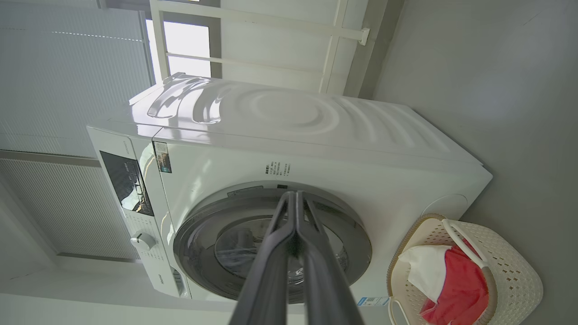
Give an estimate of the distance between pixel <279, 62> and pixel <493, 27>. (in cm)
98.8
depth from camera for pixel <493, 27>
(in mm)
510
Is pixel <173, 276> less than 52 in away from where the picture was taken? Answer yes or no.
Yes.
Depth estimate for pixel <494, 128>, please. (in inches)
19.8
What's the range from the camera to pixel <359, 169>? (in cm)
44.3
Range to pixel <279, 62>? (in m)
1.273
